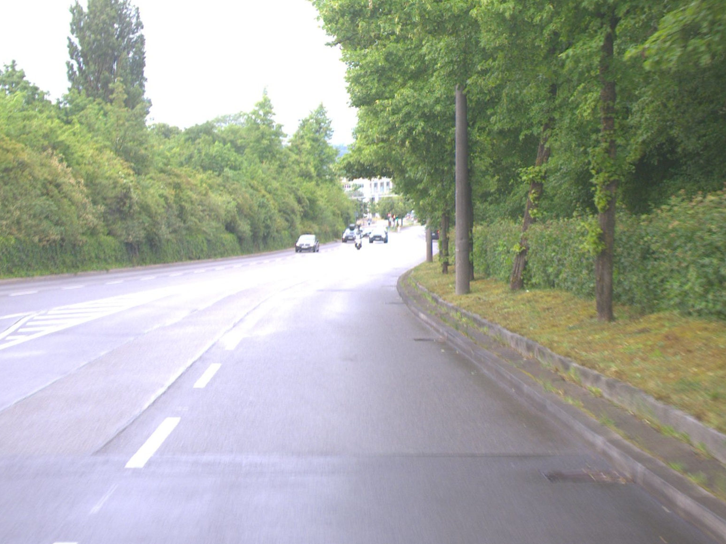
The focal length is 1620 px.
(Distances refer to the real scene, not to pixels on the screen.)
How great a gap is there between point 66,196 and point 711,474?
5962 cm

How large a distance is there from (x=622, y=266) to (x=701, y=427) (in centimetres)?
971

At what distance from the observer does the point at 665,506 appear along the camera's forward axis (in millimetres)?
9593

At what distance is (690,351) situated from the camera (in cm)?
1568

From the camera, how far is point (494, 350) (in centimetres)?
2102

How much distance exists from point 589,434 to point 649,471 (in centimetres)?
241

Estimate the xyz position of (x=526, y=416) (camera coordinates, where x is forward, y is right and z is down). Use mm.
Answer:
(14782, 1490, 1314)

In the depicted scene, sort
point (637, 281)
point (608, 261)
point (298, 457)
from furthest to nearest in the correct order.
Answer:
1. point (608, 261)
2. point (637, 281)
3. point (298, 457)

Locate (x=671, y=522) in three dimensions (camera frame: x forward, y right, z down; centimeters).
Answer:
(900, 171, 139)

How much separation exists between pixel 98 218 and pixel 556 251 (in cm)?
4537

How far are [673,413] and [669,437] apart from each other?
26 centimetres

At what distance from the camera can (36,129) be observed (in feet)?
239

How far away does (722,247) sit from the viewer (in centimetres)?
1647

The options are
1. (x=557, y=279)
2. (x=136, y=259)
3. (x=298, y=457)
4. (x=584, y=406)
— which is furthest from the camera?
(x=136, y=259)

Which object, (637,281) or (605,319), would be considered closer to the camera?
(637,281)

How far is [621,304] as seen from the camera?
20552 millimetres

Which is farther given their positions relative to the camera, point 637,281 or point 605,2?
point 637,281

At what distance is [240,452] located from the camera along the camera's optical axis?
1224 cm

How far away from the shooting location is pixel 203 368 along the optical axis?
1995 centimetres

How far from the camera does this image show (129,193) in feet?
245

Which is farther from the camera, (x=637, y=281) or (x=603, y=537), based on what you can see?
(x=637, y=281)

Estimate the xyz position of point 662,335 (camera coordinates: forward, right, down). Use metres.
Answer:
(17.73, 3.27, 0.69)

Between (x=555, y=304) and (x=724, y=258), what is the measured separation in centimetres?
948
